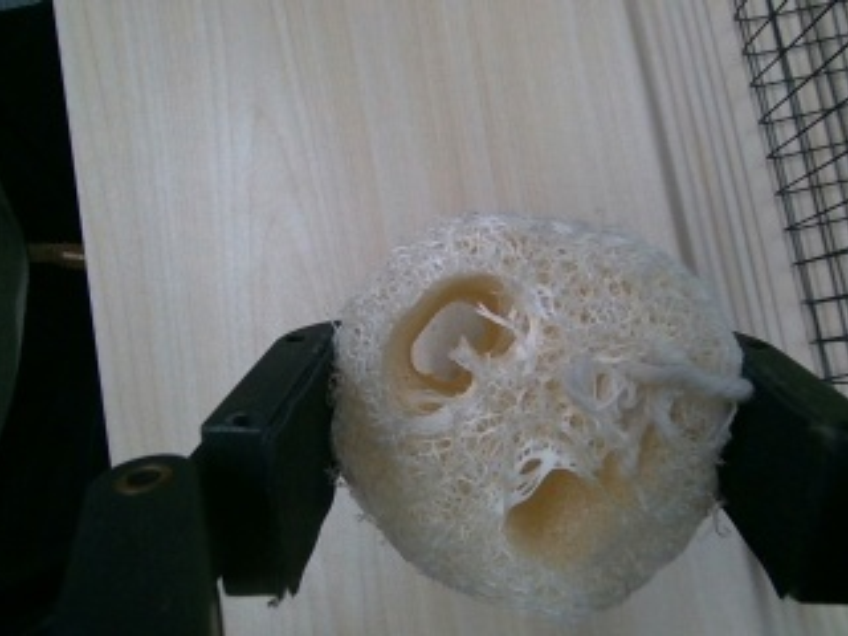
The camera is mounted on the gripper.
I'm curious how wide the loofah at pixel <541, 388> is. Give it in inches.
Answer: 2.1
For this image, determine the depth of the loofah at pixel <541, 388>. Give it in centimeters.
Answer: 6.9
